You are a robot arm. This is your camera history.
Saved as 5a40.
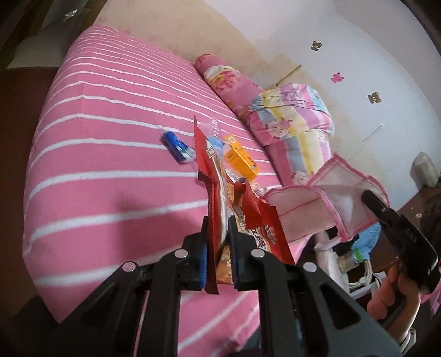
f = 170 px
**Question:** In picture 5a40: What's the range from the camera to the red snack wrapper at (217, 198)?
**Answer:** 4.4 inches

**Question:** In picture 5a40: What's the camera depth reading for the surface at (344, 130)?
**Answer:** 57.3 inches

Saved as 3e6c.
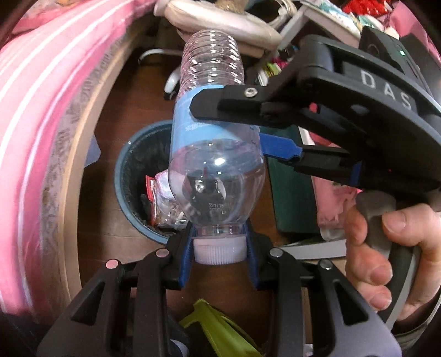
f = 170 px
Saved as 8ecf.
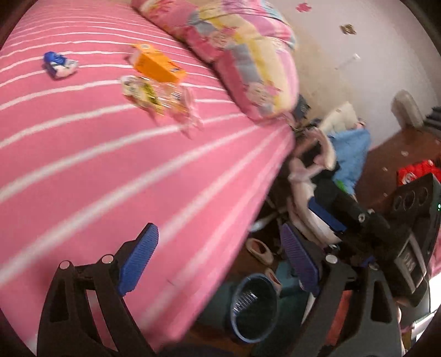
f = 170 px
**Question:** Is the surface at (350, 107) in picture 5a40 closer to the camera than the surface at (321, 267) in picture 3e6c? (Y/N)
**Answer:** N

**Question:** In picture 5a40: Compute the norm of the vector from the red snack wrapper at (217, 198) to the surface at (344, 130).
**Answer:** 79.1 inches

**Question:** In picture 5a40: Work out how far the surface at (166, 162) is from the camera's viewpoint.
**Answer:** 12.5 inches

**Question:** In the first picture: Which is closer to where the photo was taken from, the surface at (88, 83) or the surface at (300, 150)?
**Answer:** the surface at (88, 83)

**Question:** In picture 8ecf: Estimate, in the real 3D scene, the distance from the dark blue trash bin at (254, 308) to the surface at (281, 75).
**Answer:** 36.4 inches

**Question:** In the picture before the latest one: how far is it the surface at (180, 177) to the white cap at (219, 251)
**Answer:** 1.7 inches

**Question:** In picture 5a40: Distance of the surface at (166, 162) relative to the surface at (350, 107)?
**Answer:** 80.9 inches

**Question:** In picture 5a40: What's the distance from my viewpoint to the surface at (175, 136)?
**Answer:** 13.4 inches

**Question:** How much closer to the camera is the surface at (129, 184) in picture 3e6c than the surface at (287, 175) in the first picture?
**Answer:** 17.0 inches

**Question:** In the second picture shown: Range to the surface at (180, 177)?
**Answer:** 3.5 inches

